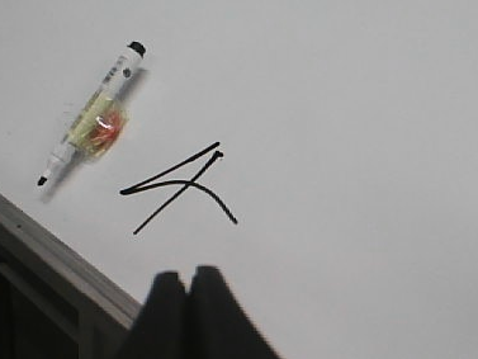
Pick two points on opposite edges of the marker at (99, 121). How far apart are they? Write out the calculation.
Actual span ≈ 3.1 cm
Opposite edges: (83, 109), (117, 134)
Span in the image = sqrt((117 - 83)^2 + (134 - 109)^2) = 42 px
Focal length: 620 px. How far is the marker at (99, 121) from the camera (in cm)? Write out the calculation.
Distance = focal length * actual span / span in the image = 620 * 3.1 / 42 = 45.8 cm
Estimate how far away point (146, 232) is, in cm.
42.6
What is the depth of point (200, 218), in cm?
41.2
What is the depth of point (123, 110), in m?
0.485
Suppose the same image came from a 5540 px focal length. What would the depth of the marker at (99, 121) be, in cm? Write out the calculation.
Distance = focal length * actual span / span in the image = 5540 * 3.1 / 42 = 408.9 cm
